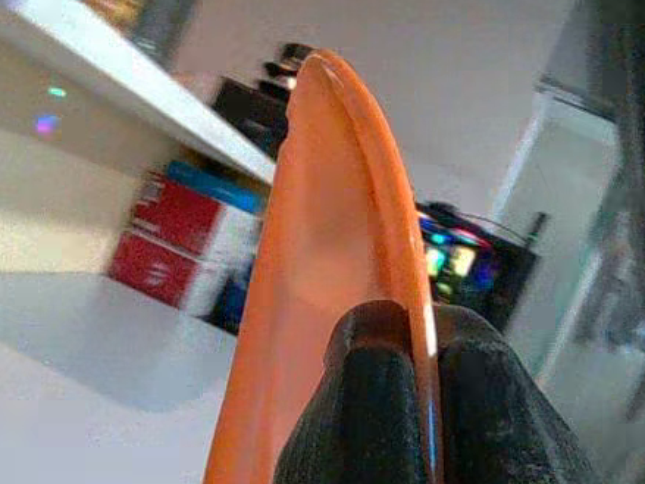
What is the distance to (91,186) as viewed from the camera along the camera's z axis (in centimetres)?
90.6

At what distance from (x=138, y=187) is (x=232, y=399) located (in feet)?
2.76

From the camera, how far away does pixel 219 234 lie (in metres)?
1.01

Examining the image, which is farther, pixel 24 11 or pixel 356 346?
pixel 24 11

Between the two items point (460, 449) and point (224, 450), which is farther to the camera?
point (224, 450)

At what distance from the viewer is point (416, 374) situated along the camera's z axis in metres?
0.07

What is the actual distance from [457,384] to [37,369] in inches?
22.29

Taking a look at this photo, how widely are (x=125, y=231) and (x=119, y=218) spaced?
0.138ft

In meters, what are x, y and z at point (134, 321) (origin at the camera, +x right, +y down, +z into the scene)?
(-0.267, 0.114, 0.859)

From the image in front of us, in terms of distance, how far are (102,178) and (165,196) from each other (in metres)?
0.13

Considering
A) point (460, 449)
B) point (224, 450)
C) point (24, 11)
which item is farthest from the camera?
point (24, 11)

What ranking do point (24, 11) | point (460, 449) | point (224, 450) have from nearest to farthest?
point (460, 449), point (224, 450), point (24, 11)

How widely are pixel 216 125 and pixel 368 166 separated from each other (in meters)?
0.71

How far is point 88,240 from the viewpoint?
93.9cm

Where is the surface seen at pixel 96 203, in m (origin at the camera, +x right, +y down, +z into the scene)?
(-0.342, -0.057, 0.928)

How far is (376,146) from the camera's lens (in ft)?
0.33

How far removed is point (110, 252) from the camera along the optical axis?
100.1 cm

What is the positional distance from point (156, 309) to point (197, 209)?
0.18 metres

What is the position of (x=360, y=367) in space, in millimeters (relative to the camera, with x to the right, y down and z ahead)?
(5, 15, 69)

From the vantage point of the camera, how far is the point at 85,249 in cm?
93.9

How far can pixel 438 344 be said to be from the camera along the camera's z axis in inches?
2.99

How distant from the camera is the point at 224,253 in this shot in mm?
1051
